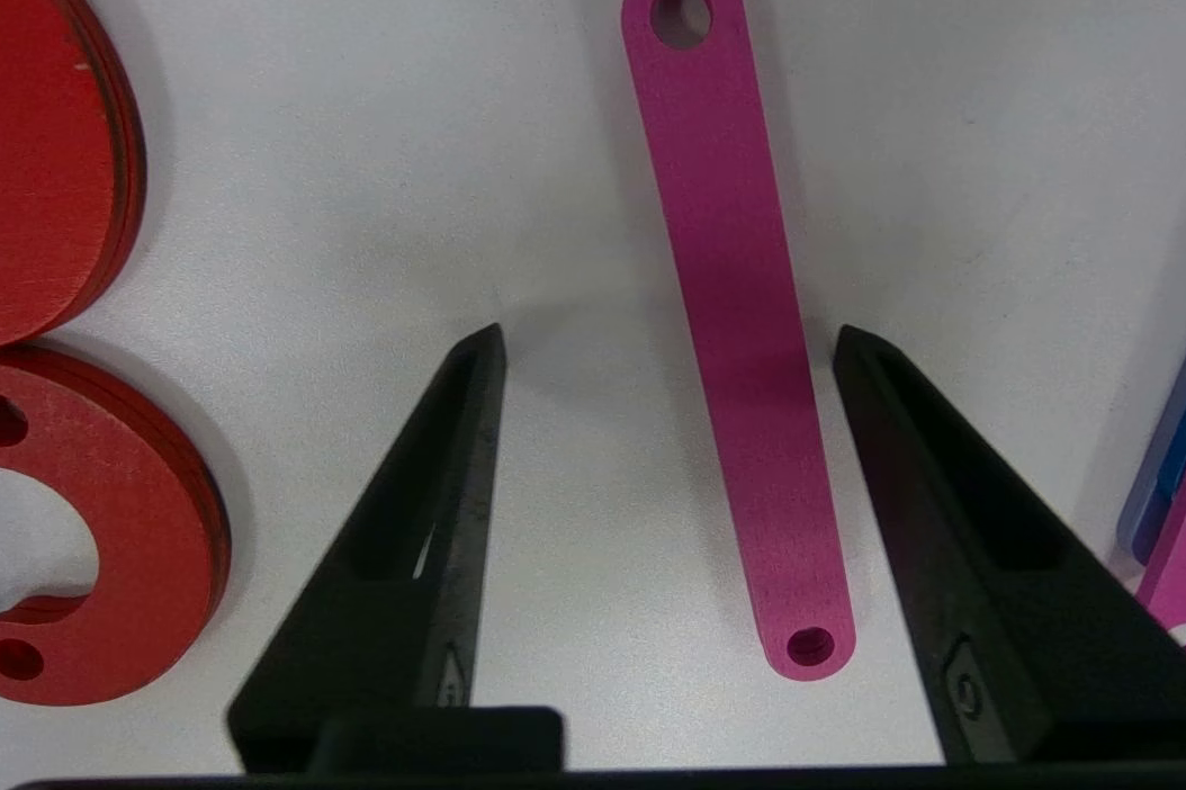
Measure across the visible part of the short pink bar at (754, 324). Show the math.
Actual size: about 1.8 cm
Edges: (691, 337), (800, 315)
Size in the image = sqrt((800 - 691)^2 + (337 - 315)^2) = 111 px
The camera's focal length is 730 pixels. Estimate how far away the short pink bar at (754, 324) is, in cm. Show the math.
Depth = focal length * actual size / size in the image = 730 * 1.8 / 111 = 11.8 cm
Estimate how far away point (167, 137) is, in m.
0.11
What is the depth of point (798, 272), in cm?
12.1
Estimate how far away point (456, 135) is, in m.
0.11
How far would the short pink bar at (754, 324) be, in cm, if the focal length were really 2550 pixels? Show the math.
Depth = focal length * actual size / size in the image = 2550 * 1.8 / 111 = 41.4 cm
